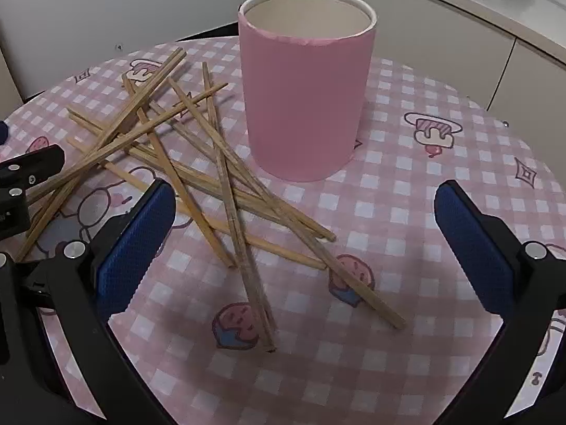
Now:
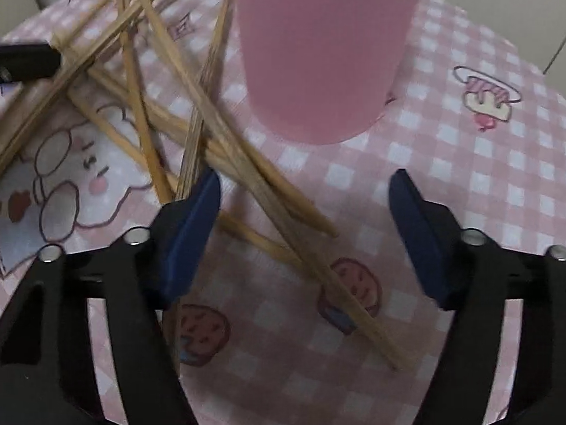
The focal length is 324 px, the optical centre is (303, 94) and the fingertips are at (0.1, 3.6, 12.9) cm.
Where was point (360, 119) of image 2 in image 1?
[338, 161]
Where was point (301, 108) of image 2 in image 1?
[297, 155]
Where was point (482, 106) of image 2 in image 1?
[430, 139]
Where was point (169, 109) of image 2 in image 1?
[192, 167]
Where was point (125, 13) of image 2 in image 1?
[137, 93]
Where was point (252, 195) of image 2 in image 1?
[270, 219]
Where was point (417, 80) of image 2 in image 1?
[377, 127]
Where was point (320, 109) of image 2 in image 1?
[310, 154]
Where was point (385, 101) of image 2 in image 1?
[354, 146]
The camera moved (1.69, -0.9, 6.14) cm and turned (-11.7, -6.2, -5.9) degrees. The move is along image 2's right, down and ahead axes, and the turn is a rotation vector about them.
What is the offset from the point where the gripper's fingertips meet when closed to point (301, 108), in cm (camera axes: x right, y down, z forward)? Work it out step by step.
Same point in image 1: (297, 155)
Lens distortion: small
With the camera's turn undone = (297, 155) rotated by (11.7, 6.2, 5.9) degrees = (329, 89)
Parallax in x = 329 - 301 = 28 px
Pixels from centre = 329 - 303 = 26 px
Depth = (focal length × move right - pixels from centre × move ahead) / parallax = (324 × 1.69 - 26 × 6.14) / 28 = (547.56 - 159.64) / 28 = 387.92 / 28 = 13.9 cm
Right of the camera = (x - centre x) × depth / focal length = (301 - 303) × 13.9 / 324 = -0.1 cm
Down from the camera = (y - centre y) × depth / focal length = (108 - 94) × 13.9 / 324 = 0.6 cm
Offset = (right, down, depth) - fingertips = (-0.1, 0.6, 13.9) - (0.1, 3.6, 12.9) = (-0.2, -3.0, 1.0) cm
Would closing now pinch that exact spot? no
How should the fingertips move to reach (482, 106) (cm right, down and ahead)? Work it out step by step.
Same point in image 1: (430, 139)
Lens distortion: too large to triangulate
Depth by eye ≈ 18.2 cm
Right of the camera ≈ 11.3 cm
Down from the camera ≈ 0.8 cm
Offset = (right, down, depth) - fingertips = (11.3, 0.8, 18.2) - (0.1, 3.6, 12.9) = (11.2, -2.8, 5.3) cm
Would closing now pinch that exact spot? no
